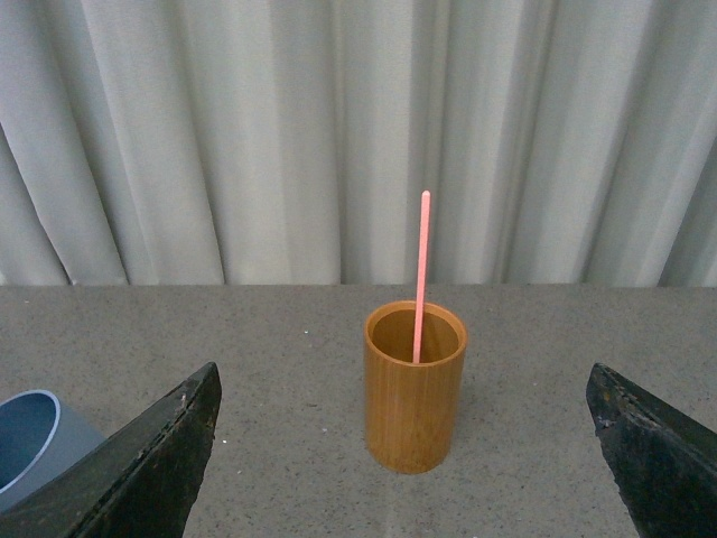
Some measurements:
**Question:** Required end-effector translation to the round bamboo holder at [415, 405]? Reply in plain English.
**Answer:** 1.3 inches to the right, 7.4 inches down and 6.7 inches forward in the hand's frame.

